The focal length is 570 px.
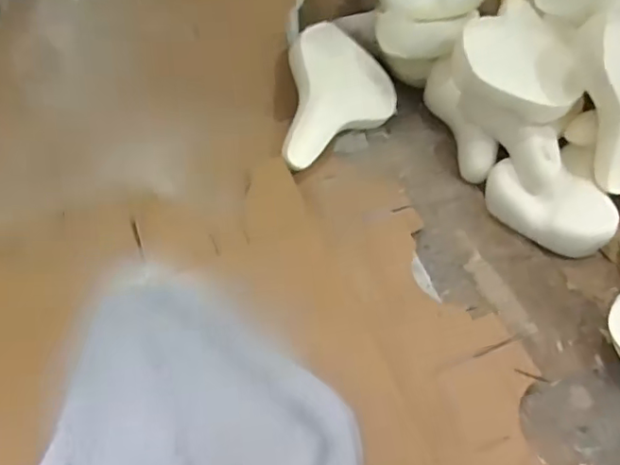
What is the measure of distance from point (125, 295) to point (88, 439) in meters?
0.184

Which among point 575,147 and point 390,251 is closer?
point 390,251

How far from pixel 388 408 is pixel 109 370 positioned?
12.93 inches

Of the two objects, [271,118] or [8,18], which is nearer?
[8,18]

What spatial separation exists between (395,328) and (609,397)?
0.905 ft

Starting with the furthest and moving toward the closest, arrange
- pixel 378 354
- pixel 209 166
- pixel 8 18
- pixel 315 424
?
pixel 209 166, pixel 8 18, pixel 378 354, pixel 315 424

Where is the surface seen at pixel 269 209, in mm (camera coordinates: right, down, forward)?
(-59, -34, 838)

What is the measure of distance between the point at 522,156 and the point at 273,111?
0.404 metres

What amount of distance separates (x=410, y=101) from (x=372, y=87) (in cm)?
16.2

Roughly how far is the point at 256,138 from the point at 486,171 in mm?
377

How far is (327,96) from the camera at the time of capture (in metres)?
0.894

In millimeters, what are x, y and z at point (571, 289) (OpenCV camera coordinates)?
(373, 82, 814)

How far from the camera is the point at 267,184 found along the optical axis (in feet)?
2.829

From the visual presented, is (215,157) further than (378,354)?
Yes

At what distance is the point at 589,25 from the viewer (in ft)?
2.692

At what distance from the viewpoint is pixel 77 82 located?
2.696ft

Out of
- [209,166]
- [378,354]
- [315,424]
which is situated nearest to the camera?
[315,424]

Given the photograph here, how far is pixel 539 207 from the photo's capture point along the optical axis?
0.851 m

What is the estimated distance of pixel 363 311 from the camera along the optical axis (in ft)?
2.383

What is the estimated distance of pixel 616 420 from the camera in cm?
68.4

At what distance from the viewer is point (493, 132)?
904mm

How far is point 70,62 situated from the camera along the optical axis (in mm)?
811

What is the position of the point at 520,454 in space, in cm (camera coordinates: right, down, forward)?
(23.8, 25.1, 64.5)
